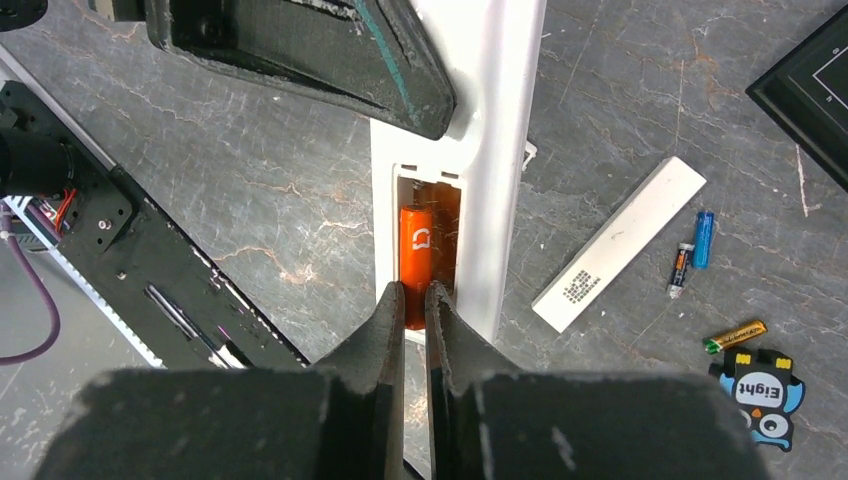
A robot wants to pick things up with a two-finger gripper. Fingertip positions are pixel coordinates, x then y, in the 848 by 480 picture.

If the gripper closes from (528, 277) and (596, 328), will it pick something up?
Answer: No

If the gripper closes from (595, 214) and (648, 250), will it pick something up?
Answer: Yes

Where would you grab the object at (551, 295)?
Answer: [[583, 223], [635, 267]]

